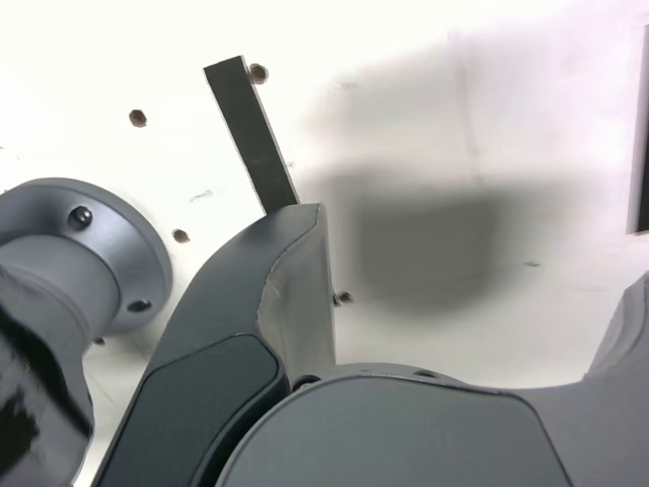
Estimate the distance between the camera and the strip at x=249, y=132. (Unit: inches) 7.7 inches
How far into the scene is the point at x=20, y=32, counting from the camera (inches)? 6.9 inches
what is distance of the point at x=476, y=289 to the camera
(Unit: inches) 9.4 inches
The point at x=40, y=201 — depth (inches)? 8.0 inches
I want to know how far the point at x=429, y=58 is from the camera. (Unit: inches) 6.9 inches
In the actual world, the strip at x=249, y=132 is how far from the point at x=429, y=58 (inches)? 3.5 inches
